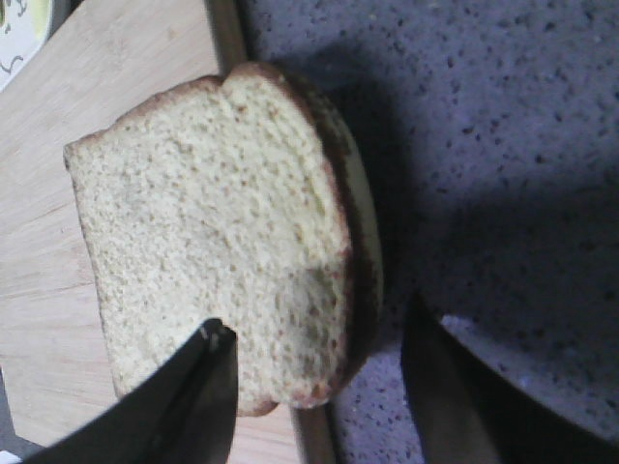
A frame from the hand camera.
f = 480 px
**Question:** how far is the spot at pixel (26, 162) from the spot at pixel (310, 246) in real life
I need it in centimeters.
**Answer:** Best guess: 23.9 cm.

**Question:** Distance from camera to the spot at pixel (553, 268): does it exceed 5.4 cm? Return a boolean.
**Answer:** true

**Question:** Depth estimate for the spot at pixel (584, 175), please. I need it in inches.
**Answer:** The depth is 4.6 in.

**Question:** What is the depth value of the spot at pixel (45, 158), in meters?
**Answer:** About 0.273 m from the camera.

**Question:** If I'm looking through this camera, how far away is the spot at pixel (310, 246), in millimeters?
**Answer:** Roughly 132 mm.

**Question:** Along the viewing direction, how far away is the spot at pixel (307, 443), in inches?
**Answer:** I'd say 6.7 in.

